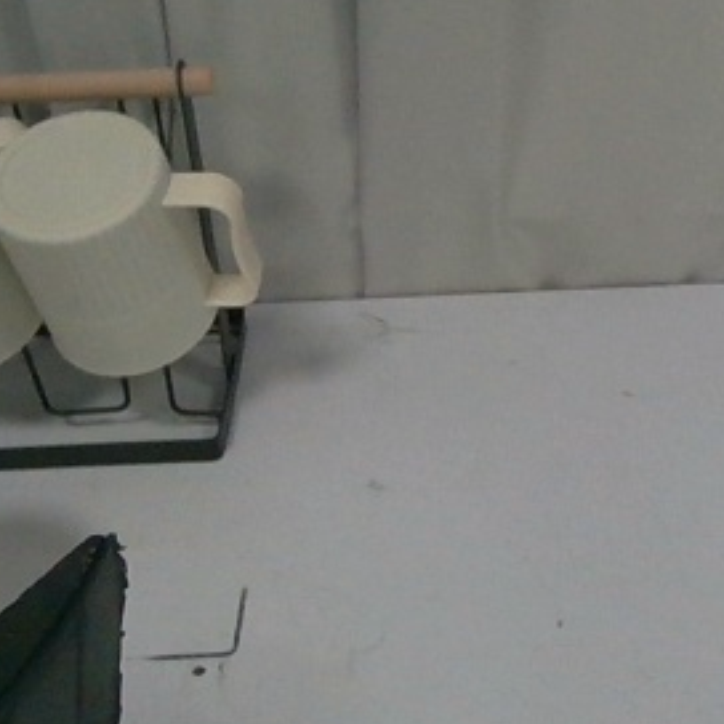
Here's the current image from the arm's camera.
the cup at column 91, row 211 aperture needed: 3.7 in
